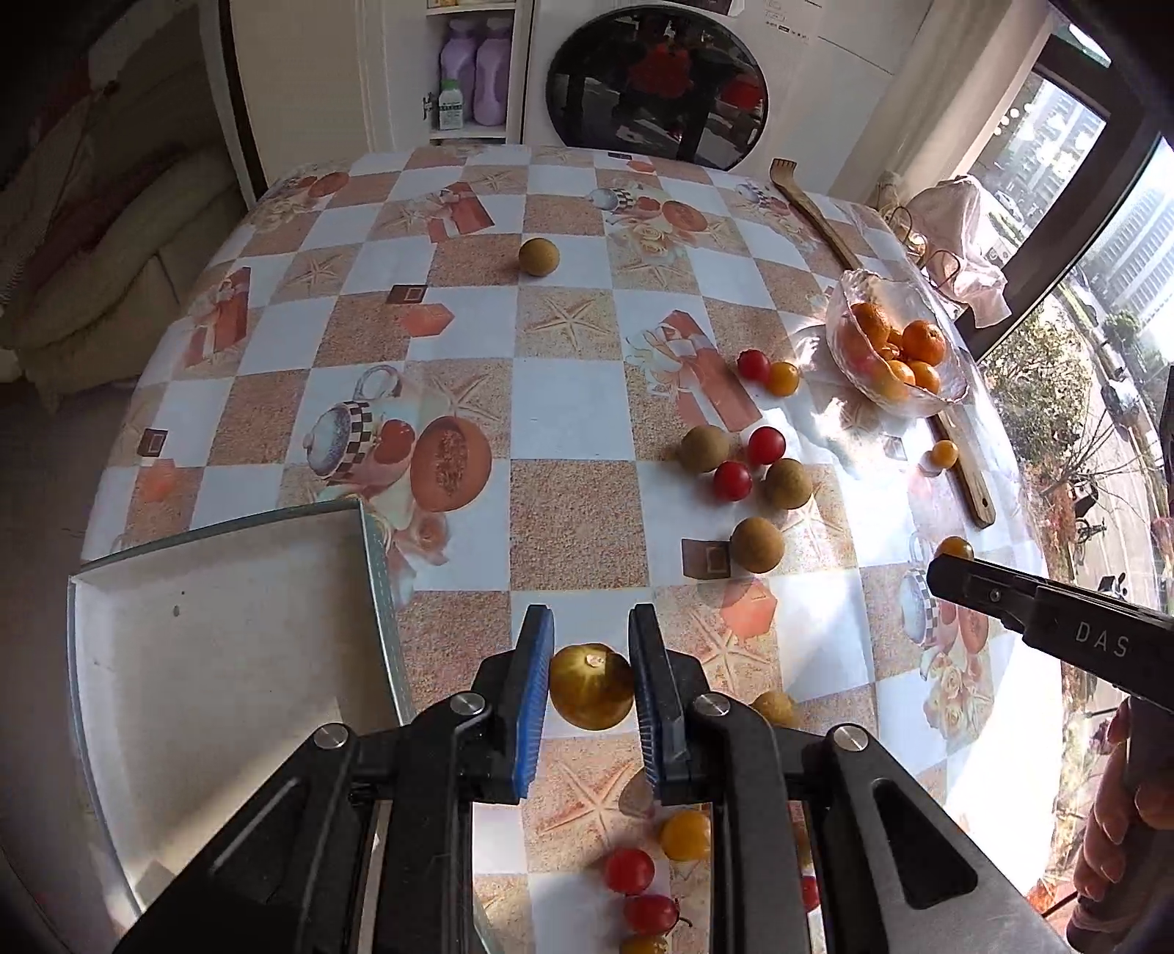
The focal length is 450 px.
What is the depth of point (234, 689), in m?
0.151
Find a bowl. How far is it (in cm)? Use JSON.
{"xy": [907, 303], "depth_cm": 28.2}
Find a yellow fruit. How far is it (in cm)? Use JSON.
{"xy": [593, 684], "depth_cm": 10.3}
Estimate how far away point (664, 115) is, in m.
1.478
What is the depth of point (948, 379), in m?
0.263
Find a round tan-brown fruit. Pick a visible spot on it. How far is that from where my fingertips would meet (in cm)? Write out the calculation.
Where the fingertips would meet: pixel (590, 618), depth ≈ 13.1 cm
Round tan-brown fruit: pixel (756, 541), depth ≈ 19.9 cm
Forward = object depth - fingertip depth = 19.9 - 13.1 = 6.8 cm
Right of the fingertips ≈ 7.6 cm
Down from the fingertips ≈ -1.6 cm
Straight-line distance = √(forward² + right² + down²) = √(6.8² + 7.6² + (-1.6)²) = 10.3 cm
